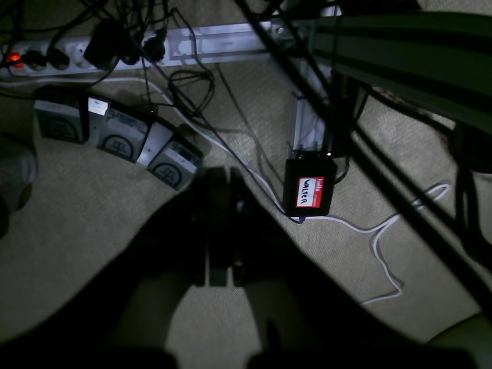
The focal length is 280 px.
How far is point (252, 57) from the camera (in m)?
0.49
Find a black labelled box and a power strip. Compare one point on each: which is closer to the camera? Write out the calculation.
Black labelled box: pixel (309, 187), depth ≈ 59.1 cm
Power strip: pixel (79, 53), depth ≈ 46.1 cm
Compare the depths: 46.1 < 59.1
Closer to the camera: power strip
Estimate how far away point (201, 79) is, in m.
0.56
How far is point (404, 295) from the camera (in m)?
0.91
